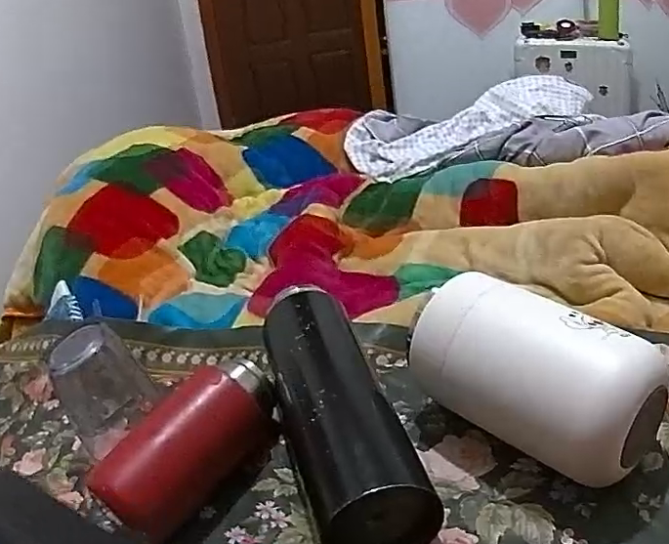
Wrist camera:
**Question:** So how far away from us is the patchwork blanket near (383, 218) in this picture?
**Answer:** It's roughly 83.6 cm from the lens.

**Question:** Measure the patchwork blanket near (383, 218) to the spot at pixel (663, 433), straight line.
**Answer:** Best guess: 56.6 cm.

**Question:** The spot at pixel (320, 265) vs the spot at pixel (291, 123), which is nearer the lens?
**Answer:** Going with the spot at pixel (320, 265).

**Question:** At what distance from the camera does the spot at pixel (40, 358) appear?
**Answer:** I'd estimate 70.3 cm.

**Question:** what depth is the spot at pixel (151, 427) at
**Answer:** That's 32.9 cm.

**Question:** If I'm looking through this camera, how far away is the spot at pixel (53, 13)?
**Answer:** I'd estimate 183.9 cm.

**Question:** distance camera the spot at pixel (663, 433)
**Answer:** About 31.0 cm from the camera.

